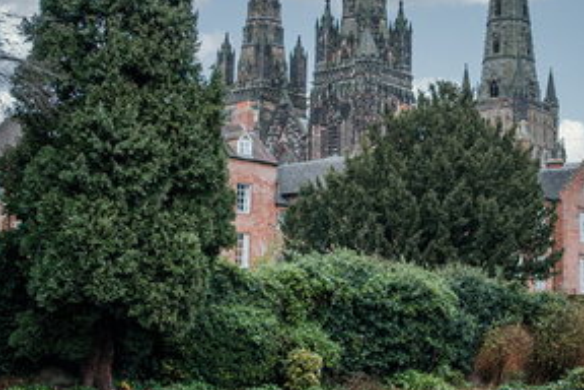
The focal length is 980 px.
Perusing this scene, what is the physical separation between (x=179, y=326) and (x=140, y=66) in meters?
5.79

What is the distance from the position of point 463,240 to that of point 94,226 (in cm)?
1917

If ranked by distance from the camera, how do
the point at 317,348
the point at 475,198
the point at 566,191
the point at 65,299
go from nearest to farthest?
the point at 65,299 < the point at 317,348 < the point at 475,198 < the point at 566,191

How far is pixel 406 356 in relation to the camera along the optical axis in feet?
89.6

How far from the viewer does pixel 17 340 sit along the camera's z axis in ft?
71.3

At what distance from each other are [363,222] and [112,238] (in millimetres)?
17392

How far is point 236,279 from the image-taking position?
81.1 feet

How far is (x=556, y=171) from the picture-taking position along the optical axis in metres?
50.3

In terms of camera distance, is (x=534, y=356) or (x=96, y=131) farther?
(x=534, y=356)

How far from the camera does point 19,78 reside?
30.0ft

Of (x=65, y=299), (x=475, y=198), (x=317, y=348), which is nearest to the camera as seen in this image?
(x=65, y=299)

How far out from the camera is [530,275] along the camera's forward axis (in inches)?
1466

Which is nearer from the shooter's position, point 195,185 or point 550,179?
point 195,185

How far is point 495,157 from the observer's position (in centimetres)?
3786

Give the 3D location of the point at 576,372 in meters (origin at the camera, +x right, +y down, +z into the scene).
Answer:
(7.79, 4.86, 26.23)

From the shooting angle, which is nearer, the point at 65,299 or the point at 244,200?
the point at 65,299

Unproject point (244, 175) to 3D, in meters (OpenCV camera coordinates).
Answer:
(-2.39, -1.00, 50.60)

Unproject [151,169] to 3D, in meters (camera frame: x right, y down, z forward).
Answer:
(-3.00, -0.56, 21.48)

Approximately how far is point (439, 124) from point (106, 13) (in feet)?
62.0

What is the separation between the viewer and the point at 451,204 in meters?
36.2

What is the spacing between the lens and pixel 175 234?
21.5 meters

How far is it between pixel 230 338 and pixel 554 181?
98.8ft

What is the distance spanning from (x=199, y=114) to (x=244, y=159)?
90.5ft
